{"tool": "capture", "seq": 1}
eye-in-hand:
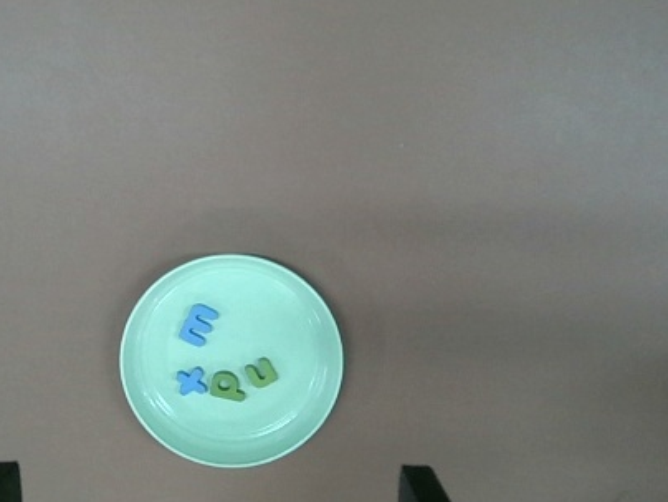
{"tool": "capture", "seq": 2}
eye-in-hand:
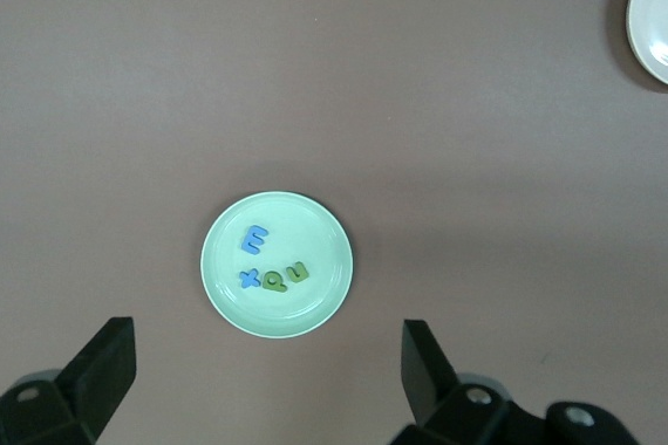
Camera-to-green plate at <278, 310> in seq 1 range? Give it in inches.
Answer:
23.1
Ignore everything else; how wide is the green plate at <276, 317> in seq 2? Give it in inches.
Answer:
7.9
